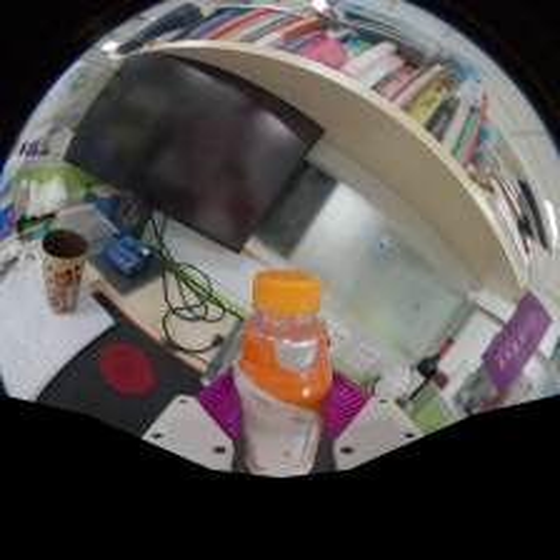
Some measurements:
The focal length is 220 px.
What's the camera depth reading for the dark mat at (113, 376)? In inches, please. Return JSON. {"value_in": 7.8}
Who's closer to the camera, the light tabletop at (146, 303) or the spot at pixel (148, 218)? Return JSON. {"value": "light tabletop at (146, 303)"}
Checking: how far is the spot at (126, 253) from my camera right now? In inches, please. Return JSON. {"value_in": 14.5}
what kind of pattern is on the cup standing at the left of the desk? a colourful floral-looking pattern
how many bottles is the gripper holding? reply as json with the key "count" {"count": 1}
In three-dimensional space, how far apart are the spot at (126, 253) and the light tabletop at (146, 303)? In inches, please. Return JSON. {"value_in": 4.6}
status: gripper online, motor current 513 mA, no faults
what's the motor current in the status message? 513 mA
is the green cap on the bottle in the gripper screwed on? the cap is orange, not green, and it's on
